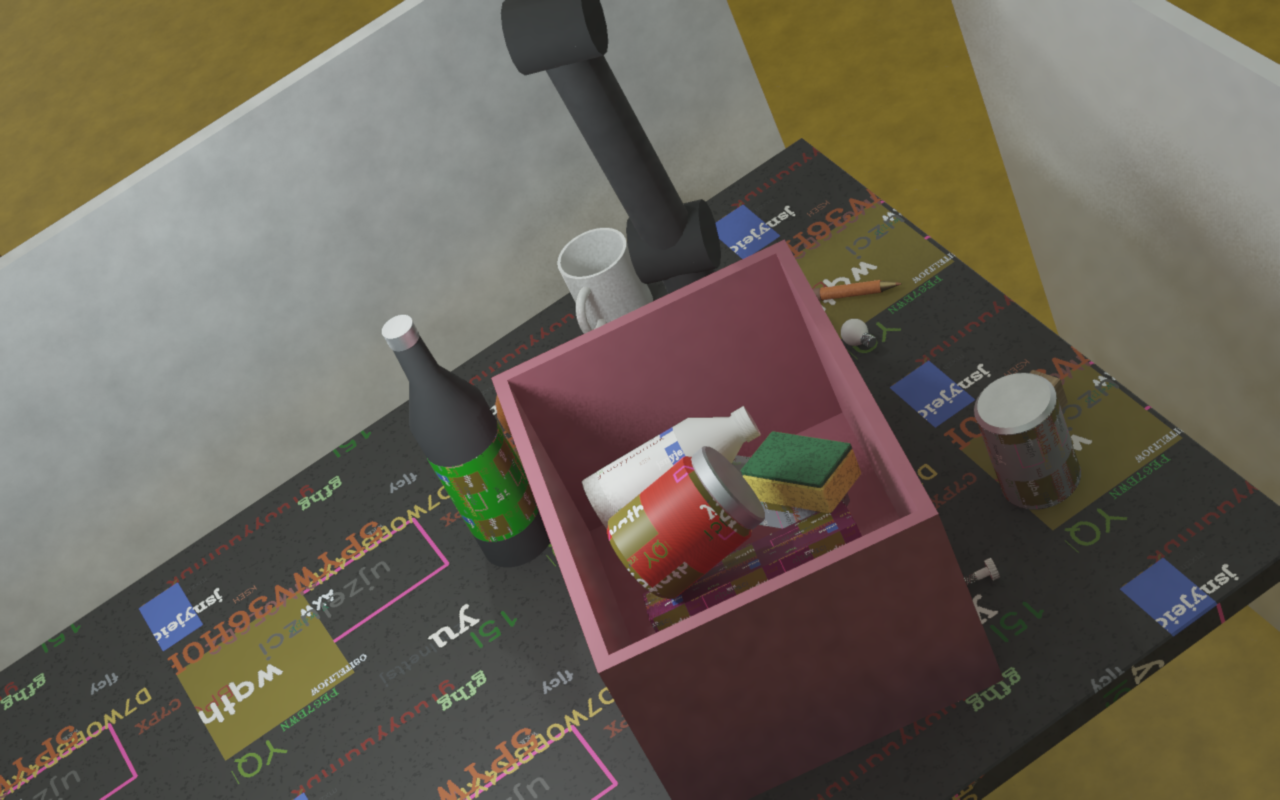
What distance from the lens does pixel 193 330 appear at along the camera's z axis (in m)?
2.530

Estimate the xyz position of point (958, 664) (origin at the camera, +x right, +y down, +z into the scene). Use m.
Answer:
(0.269, 0.224, 2.015)

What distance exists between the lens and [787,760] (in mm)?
2032

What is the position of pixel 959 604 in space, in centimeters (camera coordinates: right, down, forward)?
(26.4, 16.9, 197.1)

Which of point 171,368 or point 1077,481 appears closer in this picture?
point 1077,481

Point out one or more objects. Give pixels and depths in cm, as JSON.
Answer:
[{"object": "can", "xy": [1028, 441], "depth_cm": 209.8}, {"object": "marker", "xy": [853, 289], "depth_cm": 244.3}]

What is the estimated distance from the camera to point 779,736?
2.011m

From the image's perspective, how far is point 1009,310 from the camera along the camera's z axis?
2358 mm

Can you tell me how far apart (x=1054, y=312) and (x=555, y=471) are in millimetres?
970

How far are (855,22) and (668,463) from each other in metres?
2.231

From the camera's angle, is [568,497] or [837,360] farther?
[568,497]

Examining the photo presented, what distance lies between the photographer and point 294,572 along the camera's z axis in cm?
245.5

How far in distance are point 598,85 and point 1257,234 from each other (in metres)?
0.684

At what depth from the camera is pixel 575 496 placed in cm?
230.9

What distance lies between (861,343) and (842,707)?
1.614ft

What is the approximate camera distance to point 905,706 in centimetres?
203.0

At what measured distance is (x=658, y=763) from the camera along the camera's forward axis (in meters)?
1.991

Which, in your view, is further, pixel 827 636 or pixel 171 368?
pixel 171 368
